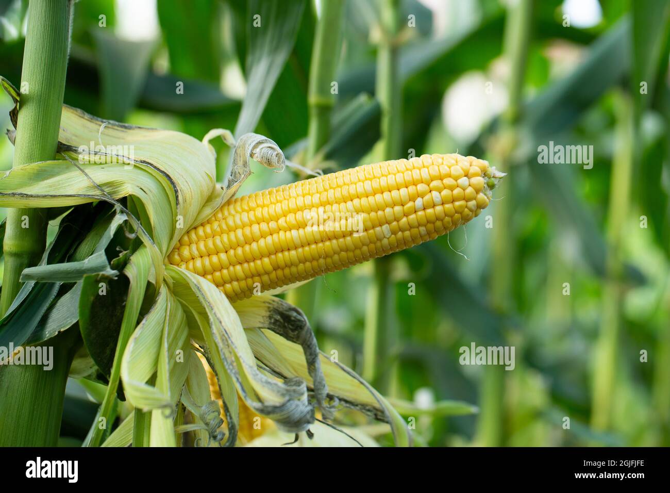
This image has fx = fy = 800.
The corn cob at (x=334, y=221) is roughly five centimetres across.
